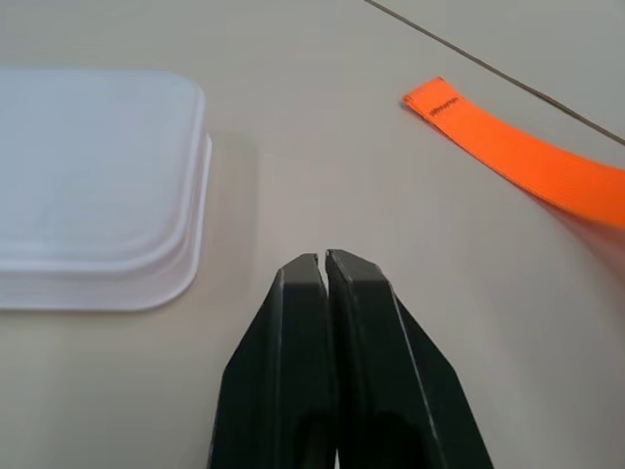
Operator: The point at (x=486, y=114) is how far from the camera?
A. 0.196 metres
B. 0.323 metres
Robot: A
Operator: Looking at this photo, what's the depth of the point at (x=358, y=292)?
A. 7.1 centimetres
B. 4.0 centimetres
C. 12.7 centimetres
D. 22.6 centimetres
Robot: A
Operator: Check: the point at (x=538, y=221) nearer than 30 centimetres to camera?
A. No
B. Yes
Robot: B
